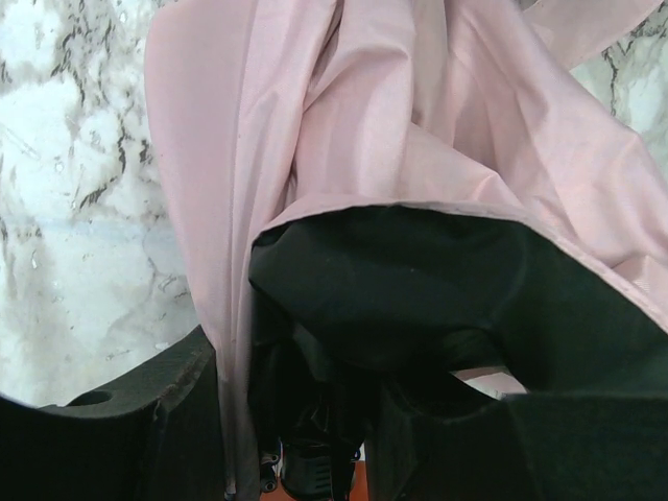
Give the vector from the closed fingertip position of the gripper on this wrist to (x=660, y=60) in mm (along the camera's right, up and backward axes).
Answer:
(137, 94, -27)

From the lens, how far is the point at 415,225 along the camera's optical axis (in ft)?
0.20

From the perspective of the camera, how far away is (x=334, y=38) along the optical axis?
9.3cm

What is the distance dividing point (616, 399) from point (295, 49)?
0.273 ft

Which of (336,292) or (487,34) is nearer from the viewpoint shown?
(336,292)

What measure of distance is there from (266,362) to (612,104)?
0.17m

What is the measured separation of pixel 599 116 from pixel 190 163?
86mm

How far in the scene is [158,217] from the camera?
0.14m

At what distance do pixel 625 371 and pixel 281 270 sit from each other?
0.159 feet

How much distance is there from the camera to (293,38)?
92 millimetres

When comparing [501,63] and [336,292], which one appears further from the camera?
[501,63]

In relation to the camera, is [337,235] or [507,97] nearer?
[337,235]

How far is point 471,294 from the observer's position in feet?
0.19

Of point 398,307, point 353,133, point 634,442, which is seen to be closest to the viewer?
point 634,442

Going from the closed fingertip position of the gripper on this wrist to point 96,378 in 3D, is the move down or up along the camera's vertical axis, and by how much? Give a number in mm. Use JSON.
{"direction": "down", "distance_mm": 22}

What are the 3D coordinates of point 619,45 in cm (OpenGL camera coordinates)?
(10.7, 7.7, -17.2)

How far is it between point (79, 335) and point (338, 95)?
0.376 ft

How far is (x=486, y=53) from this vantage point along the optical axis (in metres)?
0.10

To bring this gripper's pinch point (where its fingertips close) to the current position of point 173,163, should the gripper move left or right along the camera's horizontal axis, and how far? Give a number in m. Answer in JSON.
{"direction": "left", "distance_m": 0.025}

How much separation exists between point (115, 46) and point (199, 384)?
0.11 m

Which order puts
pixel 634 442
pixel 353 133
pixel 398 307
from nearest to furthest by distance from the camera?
pixel 634 442, pixel 398 307, pixel 353 133

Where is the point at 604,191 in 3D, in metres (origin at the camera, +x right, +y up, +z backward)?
(0.058, 0.013, -0.097)

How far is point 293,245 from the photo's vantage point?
70 millimetres

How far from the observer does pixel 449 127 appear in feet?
0.33

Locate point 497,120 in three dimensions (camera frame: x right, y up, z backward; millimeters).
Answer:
(35, 28, -98)

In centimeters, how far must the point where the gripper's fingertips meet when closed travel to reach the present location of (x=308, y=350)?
6.9

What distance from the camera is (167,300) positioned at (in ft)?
0.48
